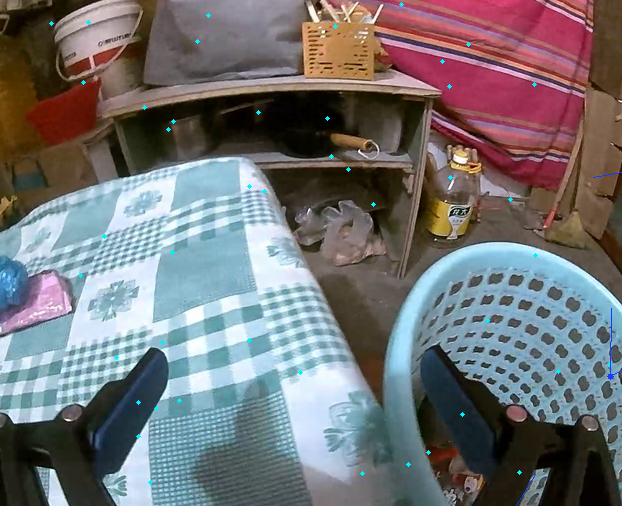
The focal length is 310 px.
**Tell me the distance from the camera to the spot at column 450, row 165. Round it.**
about 35 inches

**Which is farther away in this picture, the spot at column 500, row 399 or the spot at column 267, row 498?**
the spot at column 500, row 399

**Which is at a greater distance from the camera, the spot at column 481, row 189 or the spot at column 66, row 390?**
the spot at column 481, row 189

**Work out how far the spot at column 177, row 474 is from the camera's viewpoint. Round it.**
about 5 inches

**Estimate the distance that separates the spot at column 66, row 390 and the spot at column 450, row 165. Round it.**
about 41 inches

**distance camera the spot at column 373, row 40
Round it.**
about 20 inches

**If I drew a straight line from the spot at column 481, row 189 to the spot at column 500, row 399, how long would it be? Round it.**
about 47 inches

